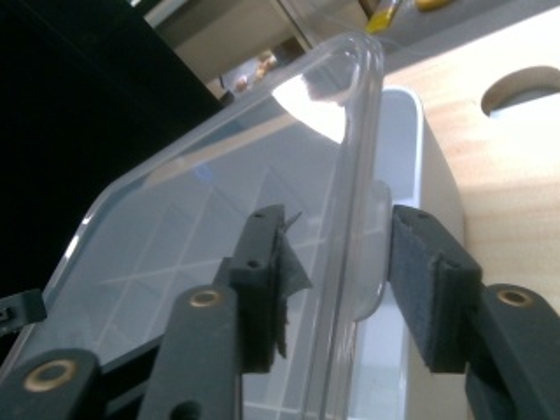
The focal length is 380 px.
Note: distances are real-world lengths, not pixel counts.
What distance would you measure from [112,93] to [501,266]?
1.238 m

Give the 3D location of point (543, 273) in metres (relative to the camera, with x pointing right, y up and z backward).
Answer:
(0.126, -0.031, -0.174)

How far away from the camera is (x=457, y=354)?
0.074 metres

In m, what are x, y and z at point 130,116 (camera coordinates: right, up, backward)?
(-0.471, 0.296, -1.229)

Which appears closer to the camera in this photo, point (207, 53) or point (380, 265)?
point (380, 265)

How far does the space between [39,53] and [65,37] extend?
0.091m

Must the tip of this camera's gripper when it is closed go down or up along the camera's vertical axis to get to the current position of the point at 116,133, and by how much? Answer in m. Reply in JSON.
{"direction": "up", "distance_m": 0.240}

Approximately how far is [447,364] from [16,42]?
1.289 metres

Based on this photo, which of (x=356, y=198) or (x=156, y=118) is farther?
(x=156, y=118)

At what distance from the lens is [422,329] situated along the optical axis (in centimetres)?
7.9

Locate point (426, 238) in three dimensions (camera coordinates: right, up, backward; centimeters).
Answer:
(3.3, -0.6, -8.3)

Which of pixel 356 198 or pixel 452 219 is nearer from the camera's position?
pixel 356 198

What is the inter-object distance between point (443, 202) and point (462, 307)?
0.422ft

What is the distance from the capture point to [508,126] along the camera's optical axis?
0.765ft

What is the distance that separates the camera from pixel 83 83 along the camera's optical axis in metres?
1.133

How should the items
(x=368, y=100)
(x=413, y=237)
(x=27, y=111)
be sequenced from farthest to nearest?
(x=27, y=111)
(x=368, y=100)
(x=413, y=237)

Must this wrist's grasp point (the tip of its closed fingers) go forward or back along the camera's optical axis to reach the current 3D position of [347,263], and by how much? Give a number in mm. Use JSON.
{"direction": "back", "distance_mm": 19}

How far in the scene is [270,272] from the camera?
0.080m

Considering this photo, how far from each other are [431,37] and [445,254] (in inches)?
66.32

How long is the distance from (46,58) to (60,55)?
0.127 ft

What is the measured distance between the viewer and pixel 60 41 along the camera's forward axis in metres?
1.092

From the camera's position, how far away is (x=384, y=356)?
7.94 inches

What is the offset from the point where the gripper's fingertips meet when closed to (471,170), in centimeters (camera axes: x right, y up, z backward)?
(10.6, 3.1, -12.1)

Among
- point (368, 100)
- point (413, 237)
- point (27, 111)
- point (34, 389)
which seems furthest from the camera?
point (27, 111)

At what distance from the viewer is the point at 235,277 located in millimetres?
77

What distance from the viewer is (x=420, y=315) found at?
0.079 metres

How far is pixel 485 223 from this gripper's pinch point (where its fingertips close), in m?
0.138
